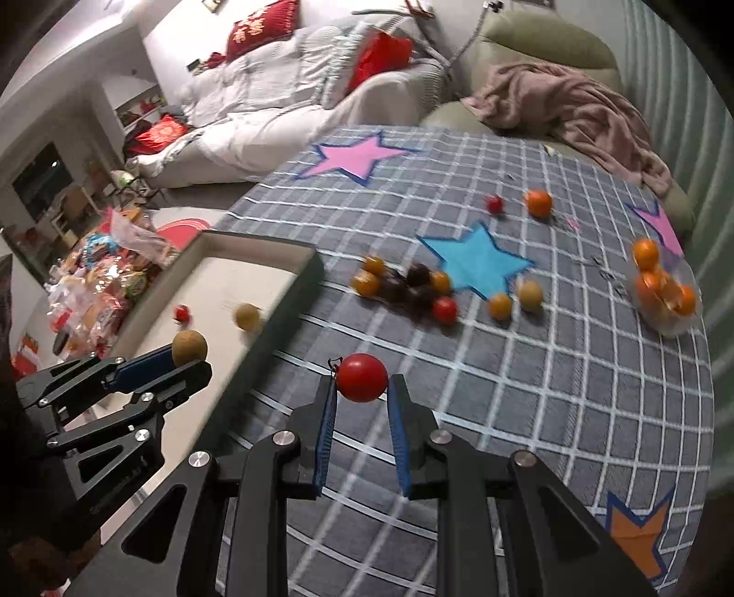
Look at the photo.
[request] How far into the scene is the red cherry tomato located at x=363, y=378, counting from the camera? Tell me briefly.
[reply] Somewhere near 11.4 cm.
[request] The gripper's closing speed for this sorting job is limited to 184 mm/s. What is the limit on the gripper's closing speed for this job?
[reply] The gripper's closing speed is limited to 184 mm/s.
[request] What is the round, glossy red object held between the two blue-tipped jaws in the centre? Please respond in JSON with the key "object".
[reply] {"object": "cherry tomato"}
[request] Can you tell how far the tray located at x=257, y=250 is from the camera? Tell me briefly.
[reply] Close to 31.8 cm.
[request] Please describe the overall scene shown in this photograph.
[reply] A robotic gripper works above a table covered with a grey checked cloth, on which small round items in several colours and star-shaped decorations are laid out. A shallow tray stands at the left and a clear container at the right. A sofa with red cushions and a green armchair are visible in the background.
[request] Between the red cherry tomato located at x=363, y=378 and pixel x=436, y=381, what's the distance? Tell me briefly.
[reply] ~11.2 cm
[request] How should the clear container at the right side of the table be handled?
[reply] It should be kept upright and moved slowly so that its contents do not spill.
